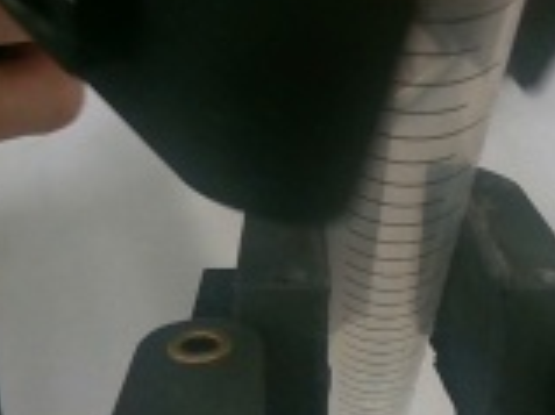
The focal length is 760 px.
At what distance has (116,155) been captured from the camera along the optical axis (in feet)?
1.02

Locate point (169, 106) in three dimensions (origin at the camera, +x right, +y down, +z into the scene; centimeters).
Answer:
(-0.8, -0.8, 5.8)

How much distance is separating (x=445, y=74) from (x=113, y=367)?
19.7 cm

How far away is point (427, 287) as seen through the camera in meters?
0.09

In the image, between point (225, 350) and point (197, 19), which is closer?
point (197, 19)

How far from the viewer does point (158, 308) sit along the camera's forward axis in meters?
0.25

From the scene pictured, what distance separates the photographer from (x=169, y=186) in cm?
29.0

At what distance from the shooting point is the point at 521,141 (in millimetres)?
261

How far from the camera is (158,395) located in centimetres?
6.6

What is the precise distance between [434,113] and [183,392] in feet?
0.11

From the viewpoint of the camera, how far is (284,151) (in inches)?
2.09

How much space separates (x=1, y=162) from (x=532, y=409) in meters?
0.29

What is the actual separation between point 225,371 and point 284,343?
10 millimetres

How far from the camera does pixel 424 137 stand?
0.07 m

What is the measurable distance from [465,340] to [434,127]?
0.03 metres

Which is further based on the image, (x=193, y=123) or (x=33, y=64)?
(x=33, y=64)

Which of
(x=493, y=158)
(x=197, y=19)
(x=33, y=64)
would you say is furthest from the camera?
(x=493, y=158)

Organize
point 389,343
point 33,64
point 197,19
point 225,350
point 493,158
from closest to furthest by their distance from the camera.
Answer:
point 197,19 → point 225,350 → point 389,343 → point 33,64 → point 493,158

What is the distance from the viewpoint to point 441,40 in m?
0.06

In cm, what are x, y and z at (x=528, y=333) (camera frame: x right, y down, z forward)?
(2.6, 1.3, 7.6)

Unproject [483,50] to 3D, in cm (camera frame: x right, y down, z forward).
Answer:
(1.7, -1.3, 6.3)
